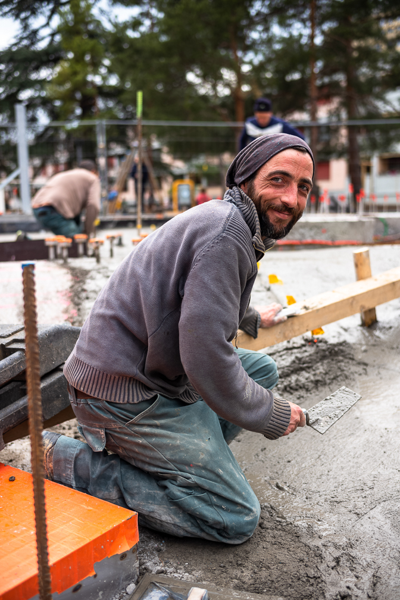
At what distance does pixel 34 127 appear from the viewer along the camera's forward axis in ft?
33.5

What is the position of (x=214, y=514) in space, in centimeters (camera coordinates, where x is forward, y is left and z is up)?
(164, -5, -76)

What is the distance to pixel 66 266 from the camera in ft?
15.1

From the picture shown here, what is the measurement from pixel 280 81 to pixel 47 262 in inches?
484

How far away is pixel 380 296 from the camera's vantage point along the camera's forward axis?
10.8 ft

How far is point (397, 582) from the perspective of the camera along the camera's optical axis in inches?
59.0

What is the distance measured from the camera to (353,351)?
10.9 feet

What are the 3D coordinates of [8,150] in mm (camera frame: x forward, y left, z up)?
(11133, 4594, 3583)

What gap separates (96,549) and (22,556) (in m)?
0.20

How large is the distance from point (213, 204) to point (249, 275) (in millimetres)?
272

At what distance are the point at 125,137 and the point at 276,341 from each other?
391 inches

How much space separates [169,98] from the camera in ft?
47.8

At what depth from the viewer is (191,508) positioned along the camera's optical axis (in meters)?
1.63

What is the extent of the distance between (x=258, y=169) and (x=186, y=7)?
13816 millimetres

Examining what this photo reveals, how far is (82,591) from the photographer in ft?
4.46

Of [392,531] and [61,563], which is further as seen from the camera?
[392,531]

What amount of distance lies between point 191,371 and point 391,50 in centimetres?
1654

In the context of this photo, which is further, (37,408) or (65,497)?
(65,497)

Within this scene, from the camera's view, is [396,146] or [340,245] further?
[396,146]

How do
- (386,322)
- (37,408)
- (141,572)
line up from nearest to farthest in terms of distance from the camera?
1. (37,408)
2. (141,572)
3. (386,322)

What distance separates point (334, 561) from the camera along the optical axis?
63.1 inches

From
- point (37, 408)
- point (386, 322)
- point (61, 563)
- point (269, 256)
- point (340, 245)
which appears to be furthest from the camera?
point (340, 245)

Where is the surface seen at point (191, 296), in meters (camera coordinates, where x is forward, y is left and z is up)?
(1.42, 0.02, 0.01)
